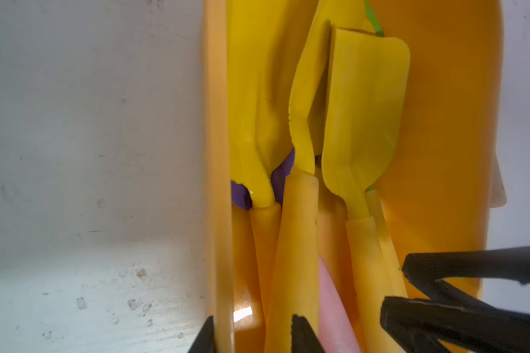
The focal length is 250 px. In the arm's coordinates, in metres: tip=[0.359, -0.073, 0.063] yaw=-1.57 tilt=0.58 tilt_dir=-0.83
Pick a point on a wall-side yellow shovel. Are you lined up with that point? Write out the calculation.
Wall-side yellow shovel: pixel (368, 74)
Spot straight below the gripper: (220, 272)
Offset right in the picture ~ 0.081 m
Offset up in the picture ~ 0.109 m
Picture right, in the arm's axes = (cos(yaw), sin(yaw)) = (cos(-1.57), sin(-1.57)) = (0.001, -1.000)
Picture up, in the arm's axes = (-sin(yaw), cos(yaw)) = (1.000, 0.001)
Move = offset right * picture right + offset up * picture up = 0.081 * (0.001, -1.000) + 0.109 * (1.000, 0.001) = (0.109, -0.081) m
Goal = tip + move = (0.359, -0.073) + (0.109, -0.081) = (0.468, -0.154) m
Distance to move = sqrt(0.109**2 + (-0.081)**2) = 0.136 m
Lined up (within 0.02 m)? 0.136 >= 0.02, so no
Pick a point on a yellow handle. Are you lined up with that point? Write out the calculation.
Yellow handle: pixel (295, 277)
Spot straight below the gripper: (220, 272)
Offset right in the picture ~ 0.027 m
Offset up in the picture ~ 0.008 m (measured parallel to the ground, though from here the point appears below the landing spot)
Picture right, in the arm's axes = (cos(yaw), sin(yaw)) = (cos(-1.57), sin(-1.57)) = (0.001, -1.000)
Picture up, in the arm's axes = (-sin(yaw), cos(yaw)) = (1.000, 0.001)
Move = offset right * picture right + offset up * picture up = 0.027 * (0.001, -1.000) + 0.008 * (1.000, 0.001) = (0.008, -0.027) m
Goal = tip + move = (0.359, -0.073) + (0.008, -0.027) = (0.367, -0.100) m
Distance to move = sqrt(0.008**2 + (-0.027)**2) = 0.028 m
Lined up (within 0.02 m)? 0.028 >= 0.02, so no
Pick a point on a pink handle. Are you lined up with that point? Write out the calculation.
Pink handle: pixel (336, 335)
Spot straight below the gripper: (220, 272)
Offset right in the picture ~ 0.062 m
Offset up in the picture ~ -0.035 m
Picture right, in the arm's axes = (cos(yaw), sin(yaw)) = (cos(-1.57), sin(-1.57)) = (0.001, -1.000)
Picture up, in the arm's axes = (-sin(yaw), cos(yaw)) = (1.000, 0.001)
Move = offset right * picture right + offset up * picture up = 0.062 * (0.001, -1.000) + (-0.035) * (1.000, 0.001) = (-0.035, -0.062) m
Goal = tip + move = (0.359, -0.073) + (-0.035, -0.062) = (0.324, -0.135) m
Distance to move = sqrt((-0.035)**2 + (-0.062)**2) = 0.071 m
Lined up (within 0.02 m)? 0.071 >= 0.02, so no
